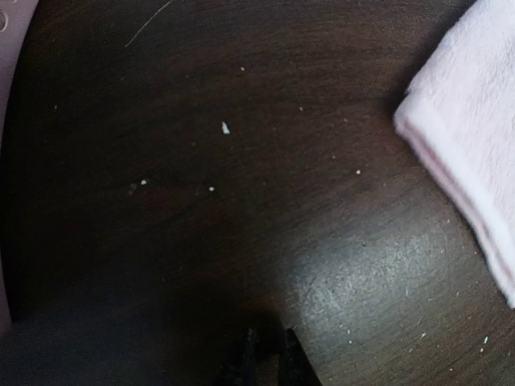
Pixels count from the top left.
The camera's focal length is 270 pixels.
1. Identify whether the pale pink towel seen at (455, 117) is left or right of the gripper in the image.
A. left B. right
B.
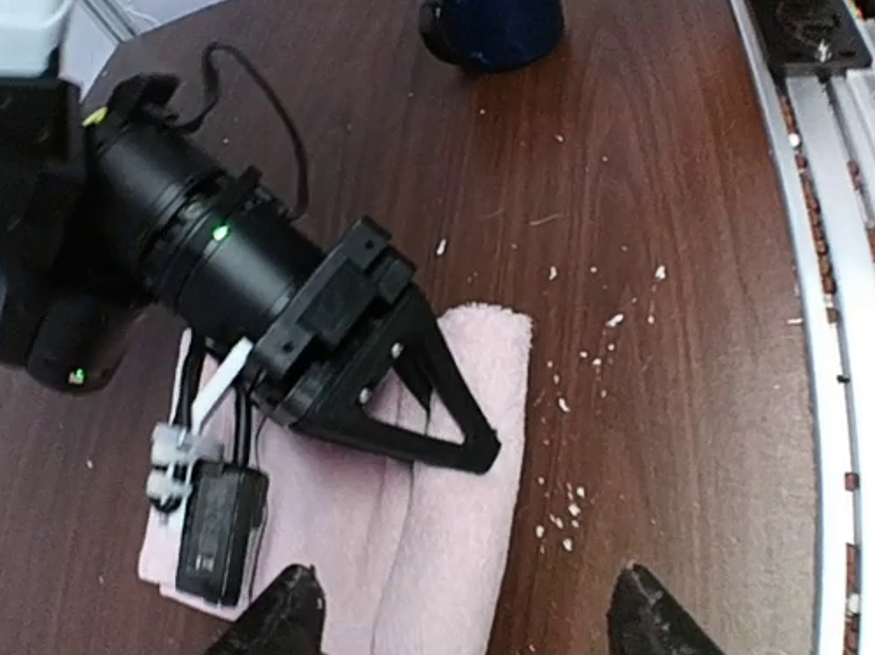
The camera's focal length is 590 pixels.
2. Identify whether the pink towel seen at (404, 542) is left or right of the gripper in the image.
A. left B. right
A.
